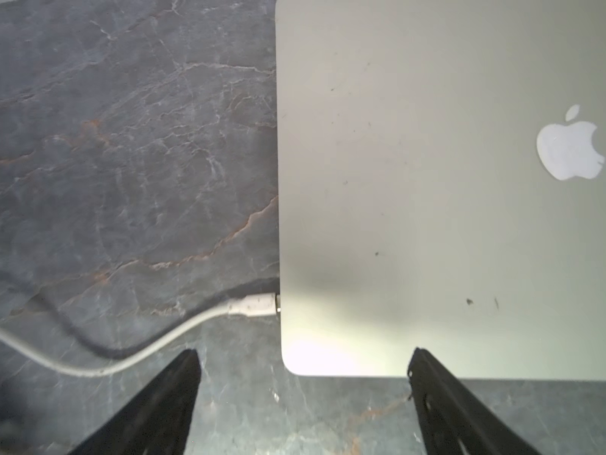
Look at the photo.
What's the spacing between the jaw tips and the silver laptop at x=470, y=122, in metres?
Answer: 0.14m
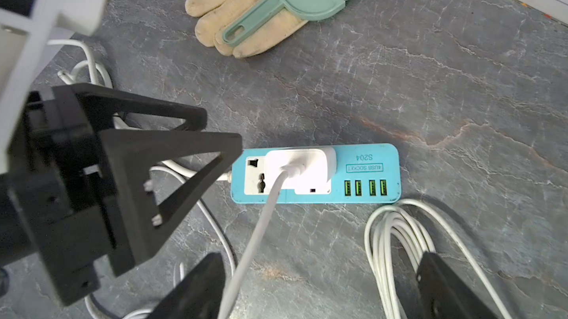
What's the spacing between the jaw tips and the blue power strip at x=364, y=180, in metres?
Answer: 0.14m
